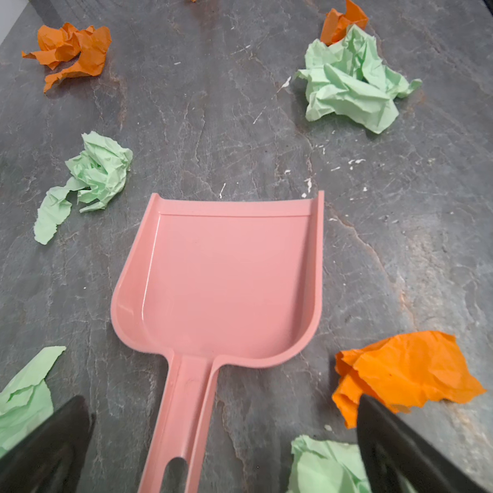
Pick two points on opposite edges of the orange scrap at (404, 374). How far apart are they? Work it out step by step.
Physical size ≈ 7.4 cm
Opposite edges: (336, 390), (465, 361)
Size in pixels = √((465 − 336)² + (390 − 361)²) = 132 px
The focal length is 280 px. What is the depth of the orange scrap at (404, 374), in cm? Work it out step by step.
Depth = focal length × physical size ÷ size in pixels = 280 × 7.4 ÷ 132 = 15.7 cm
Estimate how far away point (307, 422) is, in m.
0.16
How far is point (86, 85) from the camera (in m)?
0.38
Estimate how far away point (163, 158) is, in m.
0.28
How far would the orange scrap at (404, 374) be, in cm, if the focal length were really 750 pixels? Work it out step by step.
Depth = focal length × physical size ÷ size in pixels = 750 × 7.4 ÷ 132 = 42.0 cm
